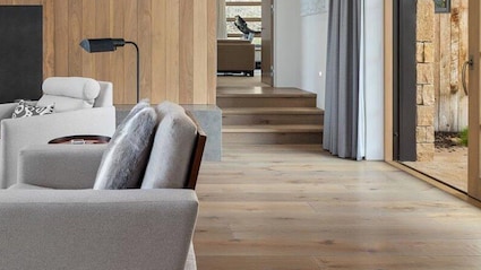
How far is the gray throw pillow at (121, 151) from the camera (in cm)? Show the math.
Endpoints: (142, 101), (115, 190)
Real span ≈ 30.8 cm
Span in the image = √((142 − 115)² + (190 − 101)²) = 93 px
Focal length ≈ 590 px
Depth = focal length × real span / span in the image = 590 × 30.8 / 93 = 195.4 cm
